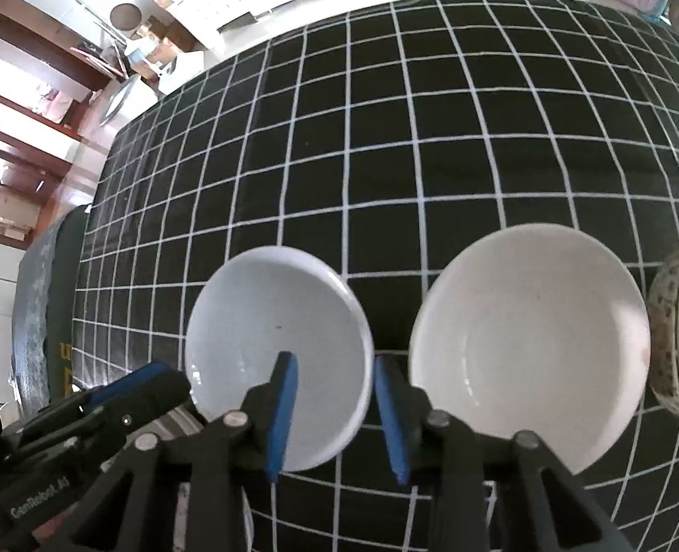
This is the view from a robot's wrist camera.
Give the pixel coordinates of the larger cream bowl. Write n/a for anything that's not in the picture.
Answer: (528, 342)
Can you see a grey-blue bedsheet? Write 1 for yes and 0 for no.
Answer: 0
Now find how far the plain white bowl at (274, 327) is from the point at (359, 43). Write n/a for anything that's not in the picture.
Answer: 27.6 cm
